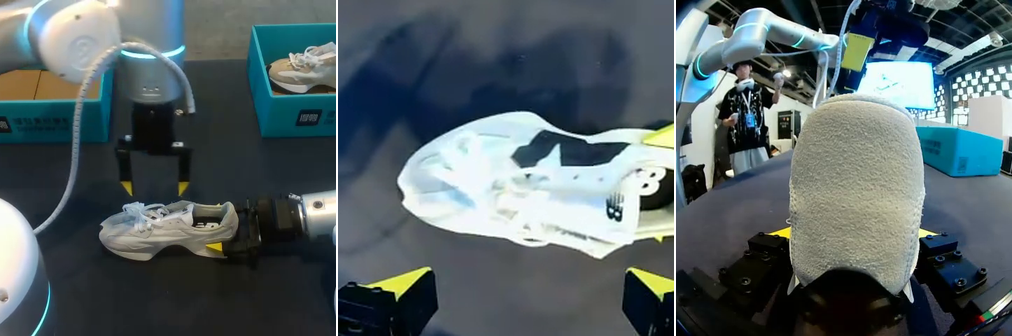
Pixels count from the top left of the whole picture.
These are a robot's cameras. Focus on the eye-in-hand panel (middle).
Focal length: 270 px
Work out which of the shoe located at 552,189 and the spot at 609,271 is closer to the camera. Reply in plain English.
The shoe located at 552,189 is closer to the camera.

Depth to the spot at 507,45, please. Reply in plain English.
24.2 centimeters.

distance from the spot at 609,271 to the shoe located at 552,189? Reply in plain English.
approx 19.4 centimeters

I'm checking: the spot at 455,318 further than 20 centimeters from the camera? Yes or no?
Yes

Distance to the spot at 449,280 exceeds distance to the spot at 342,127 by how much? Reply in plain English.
It's 4.3 centimeters farther away.

